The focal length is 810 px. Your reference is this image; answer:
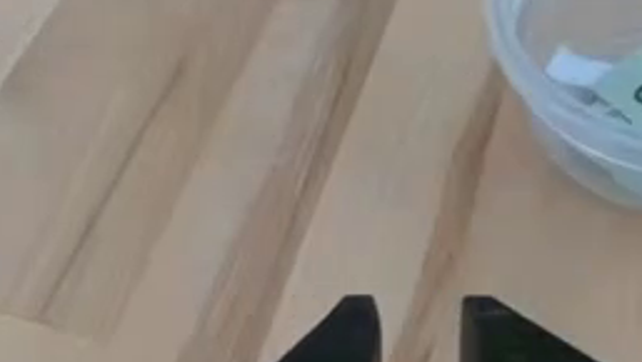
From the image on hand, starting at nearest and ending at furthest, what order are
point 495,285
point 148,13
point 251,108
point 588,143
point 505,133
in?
point 588,143, point 495,285, point 505,133, point 251,108, point 148,13

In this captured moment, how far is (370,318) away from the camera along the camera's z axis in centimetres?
9.7

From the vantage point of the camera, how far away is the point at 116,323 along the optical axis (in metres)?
0.244

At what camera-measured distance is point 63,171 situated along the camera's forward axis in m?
0.281

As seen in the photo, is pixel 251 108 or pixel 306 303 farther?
pixel 251 108

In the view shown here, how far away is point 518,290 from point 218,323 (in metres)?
0.087

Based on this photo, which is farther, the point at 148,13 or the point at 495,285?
the point at 148,13

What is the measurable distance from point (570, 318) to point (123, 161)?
15.5 cm

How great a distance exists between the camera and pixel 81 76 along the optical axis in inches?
12.06

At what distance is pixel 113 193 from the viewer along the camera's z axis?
27.2 cm

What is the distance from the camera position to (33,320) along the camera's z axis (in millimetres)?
250

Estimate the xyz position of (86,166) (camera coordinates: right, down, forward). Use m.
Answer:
(-0.081, -0.005, 0.281)

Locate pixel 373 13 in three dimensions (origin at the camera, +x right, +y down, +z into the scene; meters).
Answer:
(0.019, -0.061, 0.297)

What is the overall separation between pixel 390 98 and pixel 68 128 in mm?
117

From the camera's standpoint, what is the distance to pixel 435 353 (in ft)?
0.724

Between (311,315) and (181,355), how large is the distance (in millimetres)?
39

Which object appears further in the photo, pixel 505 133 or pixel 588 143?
pixel 505 133

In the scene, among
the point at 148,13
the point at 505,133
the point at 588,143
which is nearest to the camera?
the point at 588,143

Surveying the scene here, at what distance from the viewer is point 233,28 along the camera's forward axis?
30.6 centimetres

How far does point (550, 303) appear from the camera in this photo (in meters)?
0.222

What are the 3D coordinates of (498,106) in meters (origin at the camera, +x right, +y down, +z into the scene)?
(0.058, -0.024, 0.263)

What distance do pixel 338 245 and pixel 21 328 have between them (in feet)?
0.332

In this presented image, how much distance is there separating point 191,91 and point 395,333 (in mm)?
121
